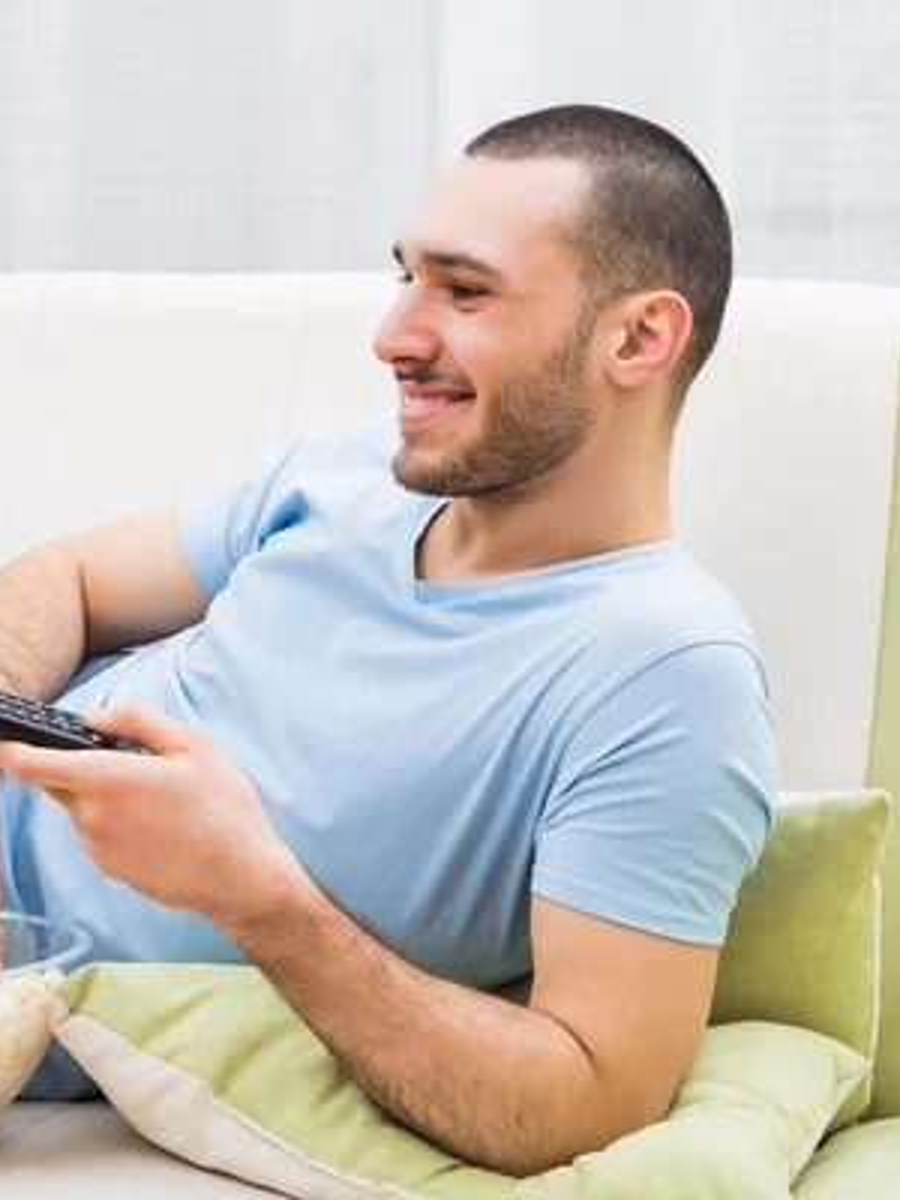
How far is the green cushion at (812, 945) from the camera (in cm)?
260.6
